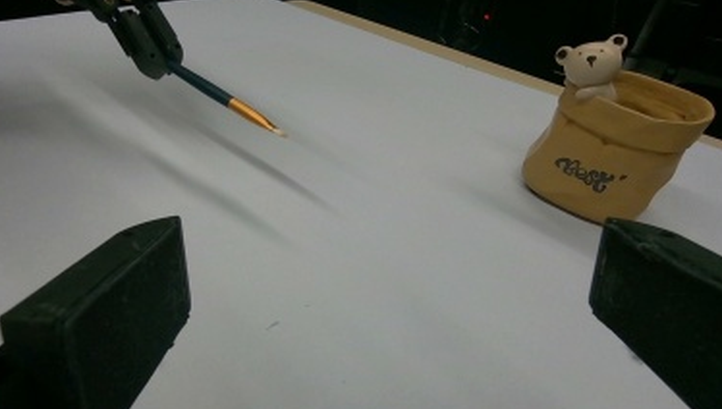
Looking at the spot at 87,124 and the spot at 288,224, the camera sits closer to the spot at 288,224.
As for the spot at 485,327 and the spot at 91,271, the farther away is the spot at 485,327.
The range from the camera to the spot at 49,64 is 15.4 inches.
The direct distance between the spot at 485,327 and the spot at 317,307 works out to 3.2 inches.
